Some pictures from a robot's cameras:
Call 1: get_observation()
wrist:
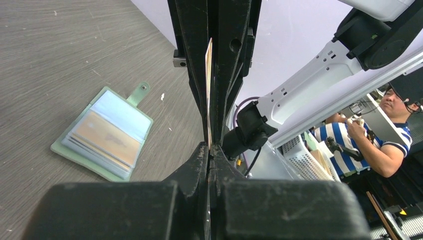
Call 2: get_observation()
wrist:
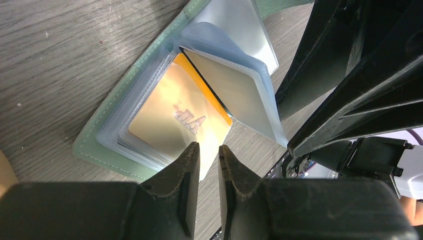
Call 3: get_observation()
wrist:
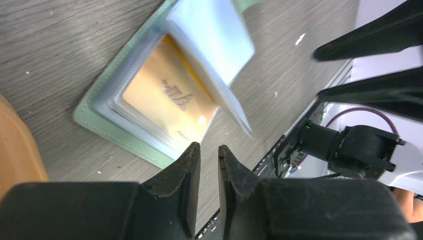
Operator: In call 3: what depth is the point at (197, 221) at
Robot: About 27.2 centimetres
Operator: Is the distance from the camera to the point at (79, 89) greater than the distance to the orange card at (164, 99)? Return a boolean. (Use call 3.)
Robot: False
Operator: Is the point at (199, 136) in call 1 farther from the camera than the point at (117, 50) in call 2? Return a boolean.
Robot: True
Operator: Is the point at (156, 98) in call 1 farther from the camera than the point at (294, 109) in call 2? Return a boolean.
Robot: True
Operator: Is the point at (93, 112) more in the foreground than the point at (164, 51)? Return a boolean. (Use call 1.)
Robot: True
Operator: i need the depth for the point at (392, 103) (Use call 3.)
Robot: About 14.1 centimetres
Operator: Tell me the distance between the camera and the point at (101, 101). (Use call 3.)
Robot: About 12.9 centimetres
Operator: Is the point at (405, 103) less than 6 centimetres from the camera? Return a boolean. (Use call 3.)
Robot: False
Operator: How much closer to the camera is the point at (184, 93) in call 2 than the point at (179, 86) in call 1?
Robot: 45.4 centimetres
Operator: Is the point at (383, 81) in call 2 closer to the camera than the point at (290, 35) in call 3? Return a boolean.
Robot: True
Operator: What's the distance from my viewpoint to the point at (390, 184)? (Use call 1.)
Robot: About 367.2 centimetres
